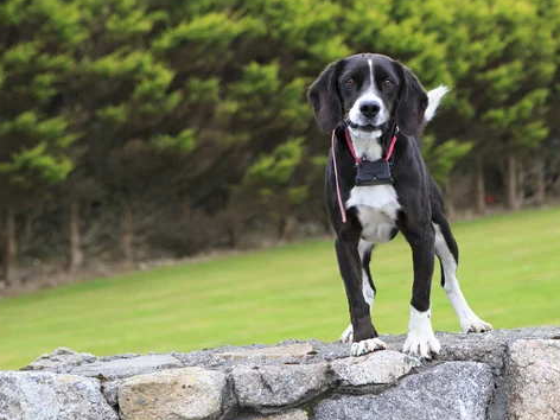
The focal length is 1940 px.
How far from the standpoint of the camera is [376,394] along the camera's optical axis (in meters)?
8.04

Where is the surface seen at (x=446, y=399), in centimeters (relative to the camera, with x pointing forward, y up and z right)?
(803, -78, 69)

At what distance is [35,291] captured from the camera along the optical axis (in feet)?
102

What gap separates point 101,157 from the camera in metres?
33.1

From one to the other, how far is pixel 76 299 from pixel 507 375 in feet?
66.3

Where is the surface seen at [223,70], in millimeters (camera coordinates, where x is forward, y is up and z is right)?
(36348, 2605, -1053)

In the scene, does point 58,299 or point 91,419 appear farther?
point 58,299

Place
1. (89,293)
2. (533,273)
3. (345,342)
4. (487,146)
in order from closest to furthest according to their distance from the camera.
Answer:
(345,342)
(533,273)
(89,293)
(487,146)

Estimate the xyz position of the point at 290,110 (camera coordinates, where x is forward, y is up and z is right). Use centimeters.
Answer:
(3537, 180, 18)

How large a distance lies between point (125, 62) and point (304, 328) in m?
12.9

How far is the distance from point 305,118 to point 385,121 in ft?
94.0

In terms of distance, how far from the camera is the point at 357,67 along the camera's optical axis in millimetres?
8105

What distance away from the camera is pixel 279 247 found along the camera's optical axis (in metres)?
37.5

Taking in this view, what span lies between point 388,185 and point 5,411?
184 centimetres

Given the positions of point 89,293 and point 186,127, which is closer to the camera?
point 89,293

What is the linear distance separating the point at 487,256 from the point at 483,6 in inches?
584

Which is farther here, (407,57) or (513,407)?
(407,57)

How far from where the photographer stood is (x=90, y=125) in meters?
32.6

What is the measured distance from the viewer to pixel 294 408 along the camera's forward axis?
26.6ft

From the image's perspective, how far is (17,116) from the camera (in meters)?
30.1

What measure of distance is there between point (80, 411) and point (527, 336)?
2076 millimetres

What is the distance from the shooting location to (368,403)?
8.01 meters

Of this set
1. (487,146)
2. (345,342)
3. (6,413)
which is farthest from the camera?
(487,146)
